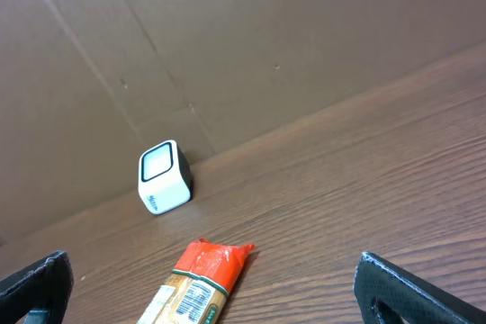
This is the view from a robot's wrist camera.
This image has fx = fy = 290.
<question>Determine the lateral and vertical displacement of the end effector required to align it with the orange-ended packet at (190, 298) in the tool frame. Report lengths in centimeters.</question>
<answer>Move 2.3 cm left and 17.9 cm down.</answer>
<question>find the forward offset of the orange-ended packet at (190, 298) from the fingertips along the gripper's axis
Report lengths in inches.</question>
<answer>Something like 5.5 in.</answer>
